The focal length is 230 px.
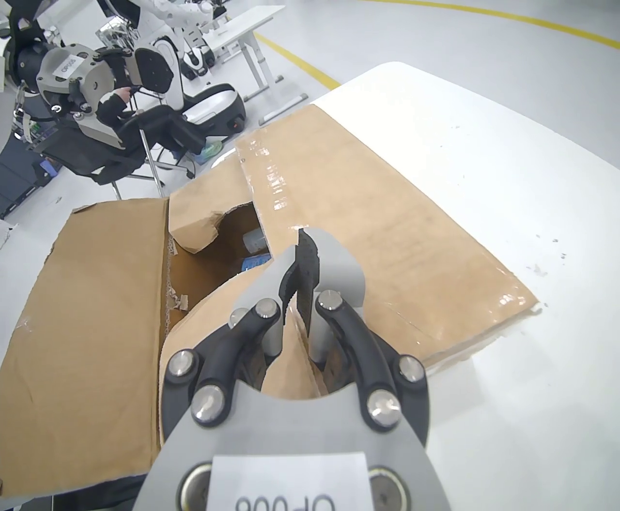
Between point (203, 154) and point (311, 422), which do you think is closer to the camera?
point (311, 422)

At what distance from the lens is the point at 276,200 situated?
0.210 meters

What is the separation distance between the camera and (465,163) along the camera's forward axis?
13.69 inches

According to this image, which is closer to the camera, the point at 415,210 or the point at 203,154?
the point at 415,210

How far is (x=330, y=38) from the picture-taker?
97.67 inches

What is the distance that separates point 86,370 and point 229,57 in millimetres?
4690

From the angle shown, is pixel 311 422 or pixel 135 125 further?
pixel 135 125

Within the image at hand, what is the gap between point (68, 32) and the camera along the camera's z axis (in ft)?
11.580

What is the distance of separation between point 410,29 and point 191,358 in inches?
116.52

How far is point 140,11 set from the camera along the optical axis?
4.561 ft

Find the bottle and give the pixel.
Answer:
[253, 263]

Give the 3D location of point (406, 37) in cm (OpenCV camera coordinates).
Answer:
(94.1, -188.3, 189.8)

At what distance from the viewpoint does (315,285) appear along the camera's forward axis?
0.325 ft

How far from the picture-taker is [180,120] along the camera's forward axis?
68.64 inches

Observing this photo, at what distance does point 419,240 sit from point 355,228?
0.141 ft

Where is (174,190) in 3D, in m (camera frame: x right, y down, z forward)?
(-1.063, -0.494, 1.934)

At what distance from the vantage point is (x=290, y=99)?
204.6 cm

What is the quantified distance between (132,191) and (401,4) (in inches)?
138.33
